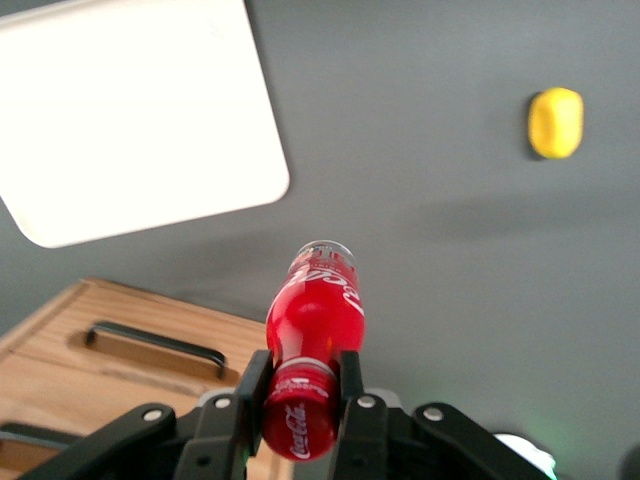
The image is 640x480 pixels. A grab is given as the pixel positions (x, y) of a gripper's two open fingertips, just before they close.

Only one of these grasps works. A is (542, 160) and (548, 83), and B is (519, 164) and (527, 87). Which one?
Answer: A

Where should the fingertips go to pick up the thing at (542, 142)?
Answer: [[545, 160], [558, 83]]

